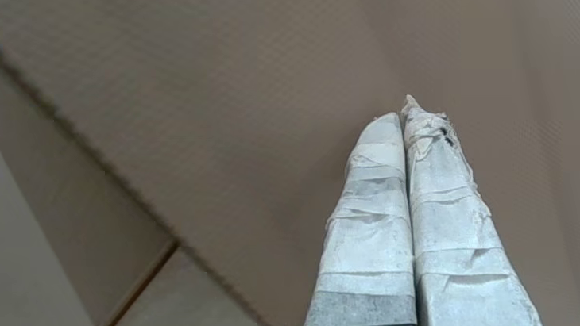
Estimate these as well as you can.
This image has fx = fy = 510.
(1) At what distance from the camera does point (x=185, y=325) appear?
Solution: 126.3 centimetres or so.
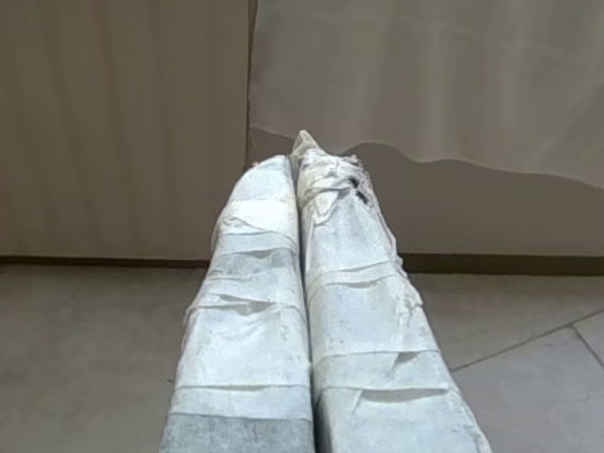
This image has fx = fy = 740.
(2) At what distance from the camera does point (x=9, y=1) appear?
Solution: 57.6 centimetres or so.
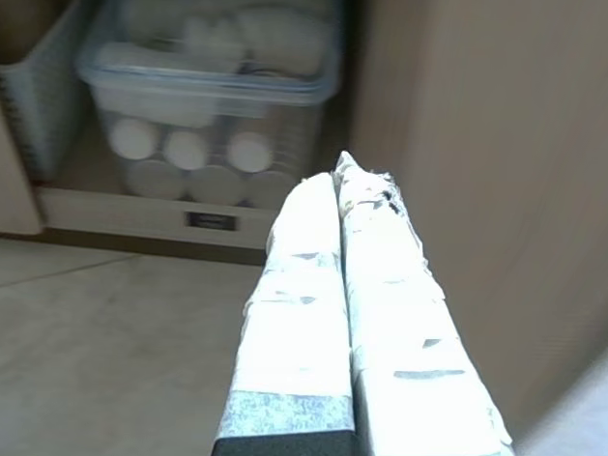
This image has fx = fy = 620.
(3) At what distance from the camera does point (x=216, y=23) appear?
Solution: 77.9 centimetres or so.
